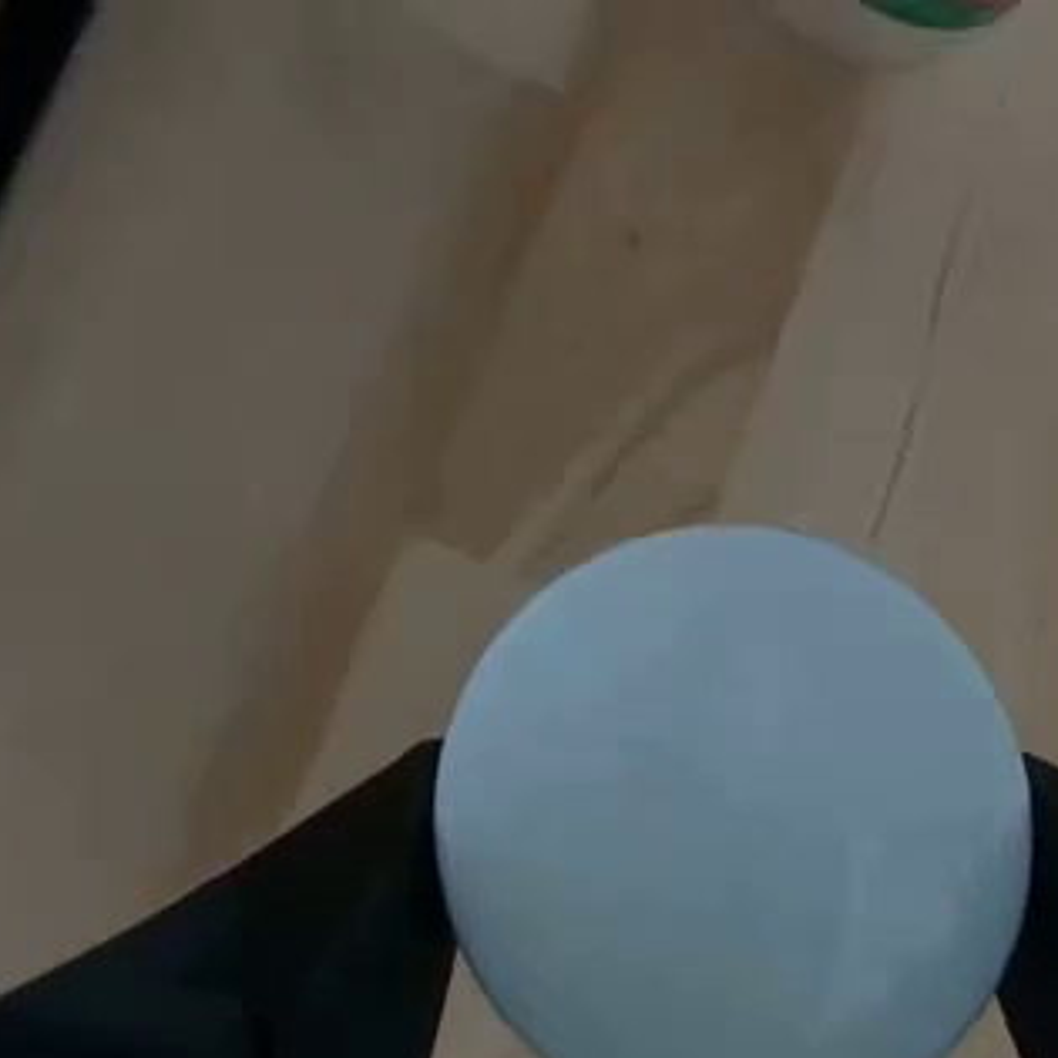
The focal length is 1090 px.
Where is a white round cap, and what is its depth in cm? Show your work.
Position in the image: (733, 784)
Endpoints: (438, 831), (1029, 831)
Apparent size = 1029 - 438 = 591 px
True size: about 4.8 cm
Distance from the camera = focal length * true size / apparent size = 1090 * 4.8 / 591 = 8.9 cm
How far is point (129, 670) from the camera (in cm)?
16.4
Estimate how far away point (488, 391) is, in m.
0.180
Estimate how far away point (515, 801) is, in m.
0.087
